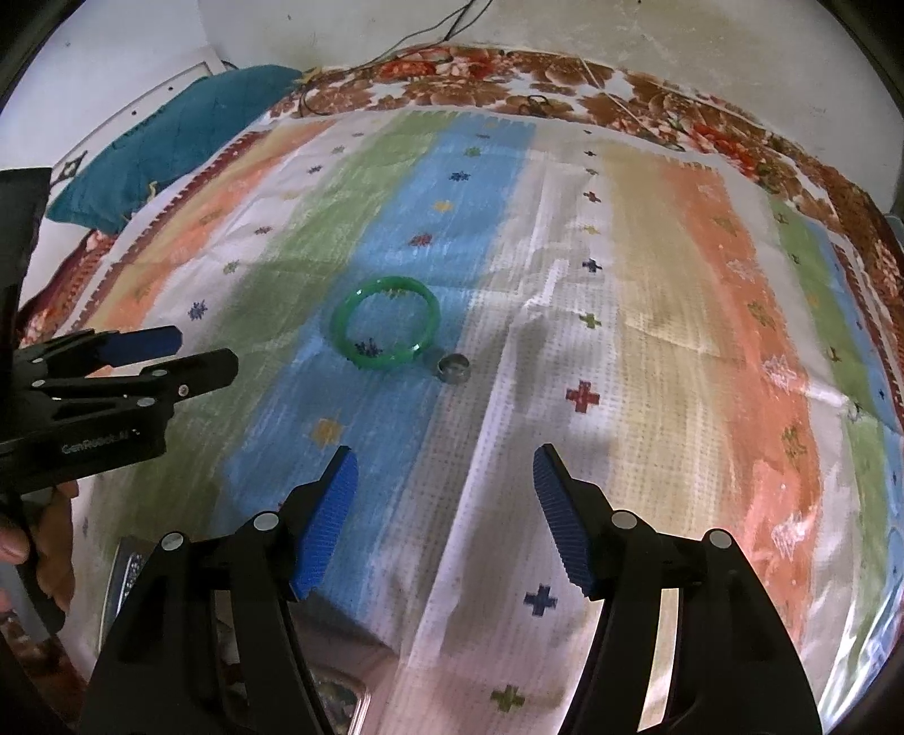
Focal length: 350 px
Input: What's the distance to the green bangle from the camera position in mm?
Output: 244 mm
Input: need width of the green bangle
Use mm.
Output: 75 mm
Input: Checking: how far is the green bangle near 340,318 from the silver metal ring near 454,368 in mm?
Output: 97 mm
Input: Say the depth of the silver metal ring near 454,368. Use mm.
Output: 210 mm
